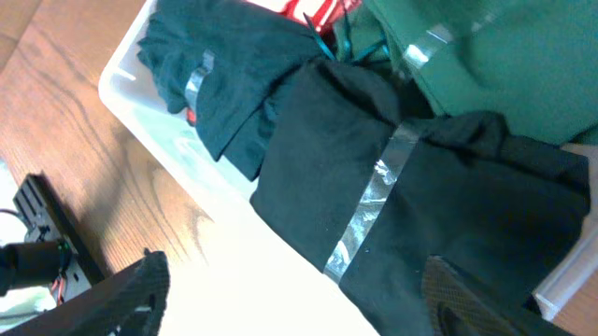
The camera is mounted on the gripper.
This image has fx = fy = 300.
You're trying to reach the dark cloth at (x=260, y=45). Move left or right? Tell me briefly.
The dark cloth at (x=260, y=45)? left.
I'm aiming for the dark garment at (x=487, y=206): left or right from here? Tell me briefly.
Pretty sure it's right.
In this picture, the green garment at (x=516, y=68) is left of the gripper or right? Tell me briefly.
Right, as far as I can tell.
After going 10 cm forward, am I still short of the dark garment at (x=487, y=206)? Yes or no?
No
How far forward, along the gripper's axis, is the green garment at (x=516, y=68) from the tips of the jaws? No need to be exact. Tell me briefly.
Approx. 9 cm.
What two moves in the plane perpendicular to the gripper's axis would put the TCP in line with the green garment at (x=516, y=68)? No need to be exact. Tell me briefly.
Shift 11 cm to the right and 5 cm up.
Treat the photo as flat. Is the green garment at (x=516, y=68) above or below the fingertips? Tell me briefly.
In the photo, the green garment at (x=516, y=68) is above the fingertips.
